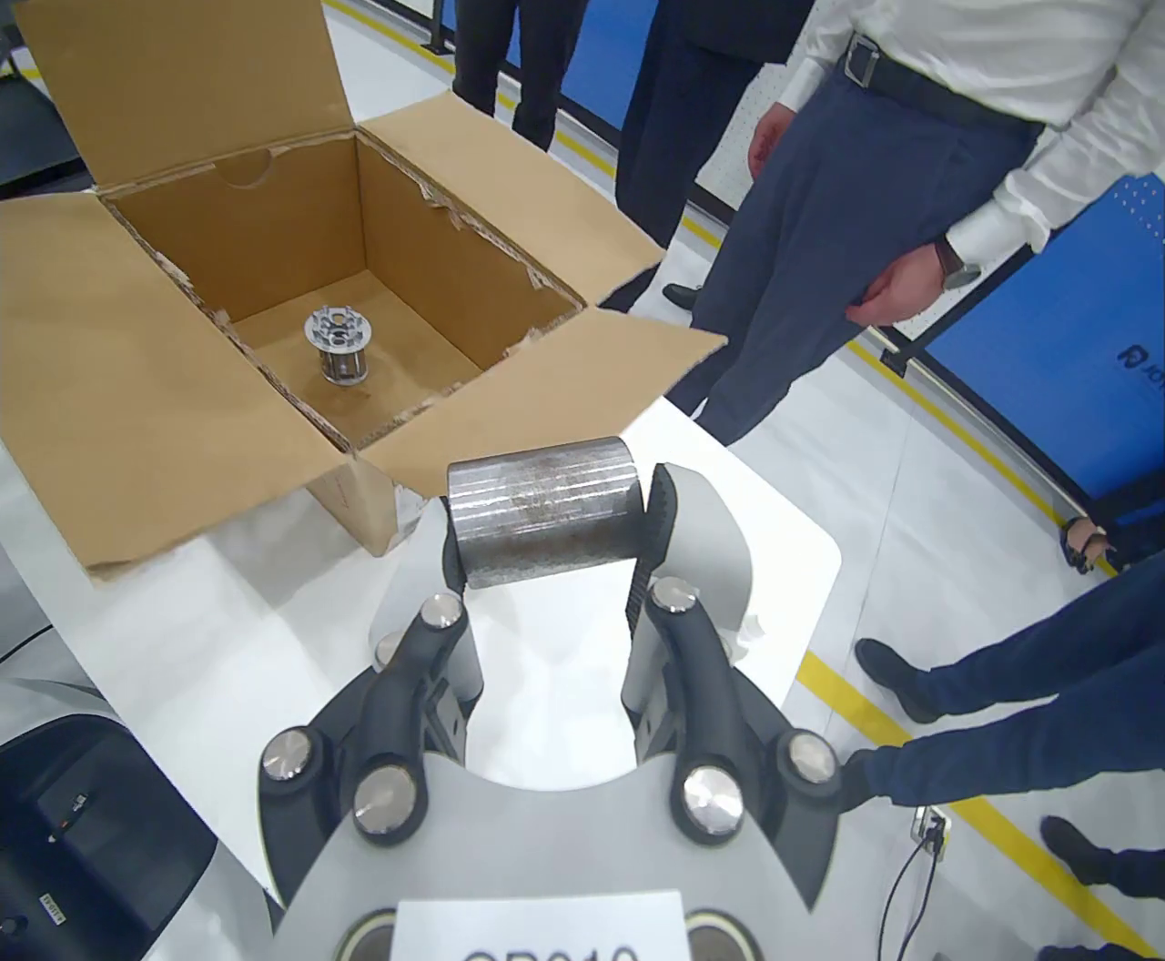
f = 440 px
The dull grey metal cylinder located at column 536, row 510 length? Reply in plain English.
Maybe 2.0 in.
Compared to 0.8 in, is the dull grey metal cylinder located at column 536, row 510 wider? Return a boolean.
true
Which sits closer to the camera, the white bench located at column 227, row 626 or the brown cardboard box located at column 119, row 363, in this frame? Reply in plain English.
That's the brown cardboard box.
